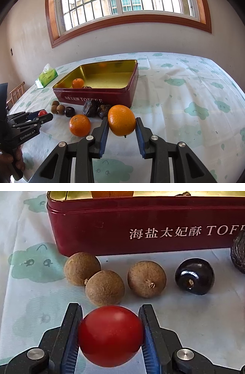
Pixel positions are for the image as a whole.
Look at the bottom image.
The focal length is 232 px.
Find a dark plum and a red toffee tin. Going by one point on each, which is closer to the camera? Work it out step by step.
Dark plum: pixel (194, 276), depth ≈ 14.5 cm
Red toffee tin: pixel (176, 225), depth ≈ 16.7 cm
Comparison: 14.5 < 16.7
Answer: dark plum
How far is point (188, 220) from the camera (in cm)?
16.4
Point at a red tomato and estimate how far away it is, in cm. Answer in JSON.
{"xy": [110, 336], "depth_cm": 9.7}
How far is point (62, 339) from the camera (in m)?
0.09
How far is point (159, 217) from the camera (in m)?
0.16
